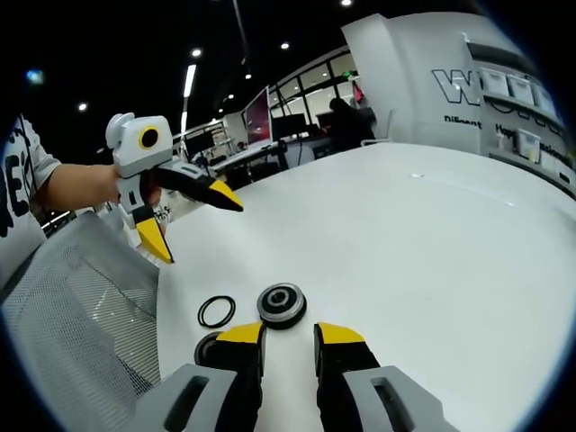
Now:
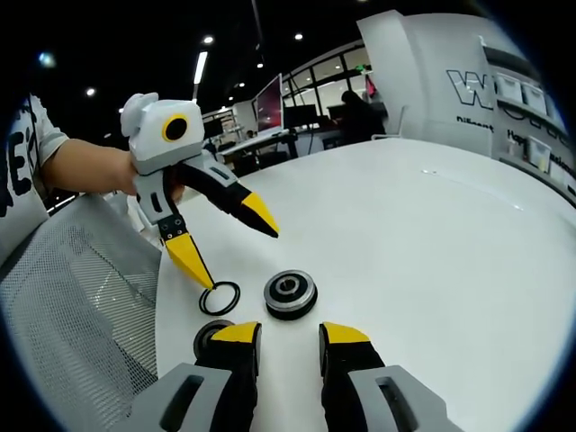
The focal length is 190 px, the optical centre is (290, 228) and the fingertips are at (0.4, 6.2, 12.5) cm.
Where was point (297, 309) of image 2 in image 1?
[289, 319]
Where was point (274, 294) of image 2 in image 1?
[266, 306]
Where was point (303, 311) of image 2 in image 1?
[294, 321]
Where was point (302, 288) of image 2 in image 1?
[292, 299]
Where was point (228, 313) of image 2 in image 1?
[225, 325]
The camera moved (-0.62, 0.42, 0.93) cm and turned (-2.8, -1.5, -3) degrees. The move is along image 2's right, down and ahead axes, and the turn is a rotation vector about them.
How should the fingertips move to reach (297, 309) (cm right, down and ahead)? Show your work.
In image 1: (289, 319)
Lens distortion: small
With the camera's turn undone = (289, 319) rotated by (2.8, 1.5, 3) degrees = (290, 308)
Disparity in x = 290 - 297 = -7 px, too small to triangulate
Estimated depth: about 13.3 cm
Right of the camera: about 0.6 cm
Down from the camera: about 6.0 cm
Offset = (right, down, depth) - fingertips = (0.6, 6.0, 13.3) - (0.4, 6.2, 12.5) = (0.2, -0.2, 0.8) cm
Is that point where the fingertips would close? maybe
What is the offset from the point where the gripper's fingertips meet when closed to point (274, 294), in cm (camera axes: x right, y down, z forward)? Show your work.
In image 1: (266, 306)
Lens distortion: small
With the camera's turn undone = (266, 306) rotated by (2.8, 1.5, 3) degrees = (268, 294)
Disparity in x = 268 - 274 = -6 px, too small to triangulate
Estimated depth: about 14.4 cm
Right of the camera: about -1.3 cm
Down from the camera: about 5.3 cm
Offset = (right, down, depth) - fingertips = (-1.3, 5.3, 14.4) - (0.4, 6.2, 12.5) = (-1.7, -0.9, 1.9) cm
Is that point where the fingertips would close? no
